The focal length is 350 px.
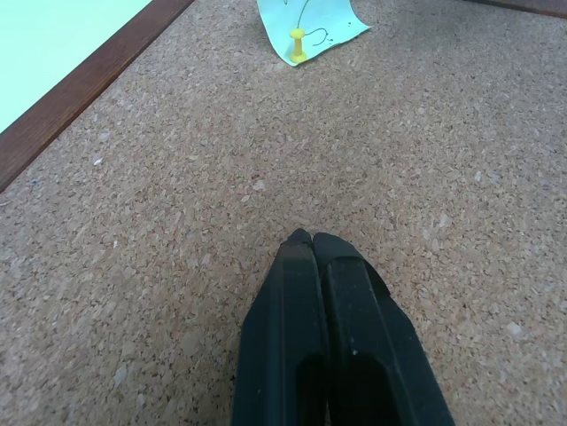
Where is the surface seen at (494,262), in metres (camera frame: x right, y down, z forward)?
(0.063, 0.013, 0.104)

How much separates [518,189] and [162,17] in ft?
0.570

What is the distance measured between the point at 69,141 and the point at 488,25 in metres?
0.200

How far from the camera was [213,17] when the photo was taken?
0.563 feet

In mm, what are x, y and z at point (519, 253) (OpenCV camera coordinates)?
(72, 11, 106)

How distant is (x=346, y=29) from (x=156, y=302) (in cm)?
14.9

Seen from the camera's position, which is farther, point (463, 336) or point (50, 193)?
point (50, 193)

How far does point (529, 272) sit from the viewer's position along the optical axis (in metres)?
0.102

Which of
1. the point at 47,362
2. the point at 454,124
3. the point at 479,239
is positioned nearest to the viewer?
the point at 47,362

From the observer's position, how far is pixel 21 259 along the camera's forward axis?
0.335ft

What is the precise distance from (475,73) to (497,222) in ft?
0.259

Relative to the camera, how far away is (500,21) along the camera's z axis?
0.577 feet

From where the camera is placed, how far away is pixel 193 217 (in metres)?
0.110

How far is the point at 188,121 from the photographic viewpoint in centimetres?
13.2

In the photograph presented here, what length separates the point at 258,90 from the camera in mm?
143

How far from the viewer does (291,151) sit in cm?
12.5

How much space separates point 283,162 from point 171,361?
0.233ft

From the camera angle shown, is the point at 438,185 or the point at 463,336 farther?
the point at 438,185

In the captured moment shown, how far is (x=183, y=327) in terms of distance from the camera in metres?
0.093

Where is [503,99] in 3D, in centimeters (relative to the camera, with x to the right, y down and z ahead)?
(9.1, -4.9, 14.3)

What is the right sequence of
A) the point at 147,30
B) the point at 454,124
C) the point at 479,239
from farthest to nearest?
the point at 147,30, the point at 454,124, the point at 479,239
